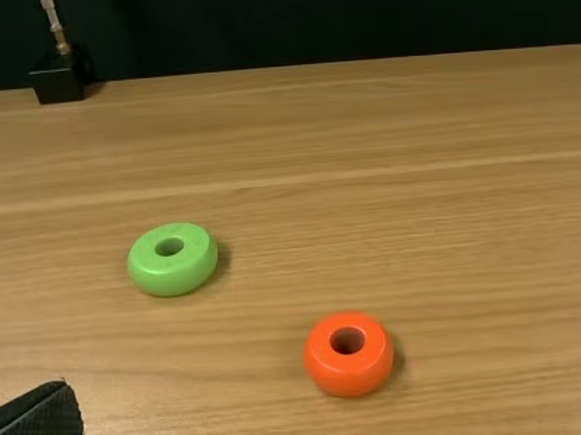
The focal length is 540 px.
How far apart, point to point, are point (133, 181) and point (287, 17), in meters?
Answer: Close to 0.351 meters.
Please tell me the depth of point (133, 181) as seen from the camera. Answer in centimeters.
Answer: About 43.6 centimeters from the camera.
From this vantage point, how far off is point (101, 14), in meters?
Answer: 0.694 meters or so.
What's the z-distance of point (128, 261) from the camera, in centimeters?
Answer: Its depth is about 33.0 centimeters.
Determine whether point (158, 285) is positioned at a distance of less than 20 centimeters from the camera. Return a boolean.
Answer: false
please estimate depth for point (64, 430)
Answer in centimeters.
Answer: Roughly 9.5 centimeters from the viewpoint.
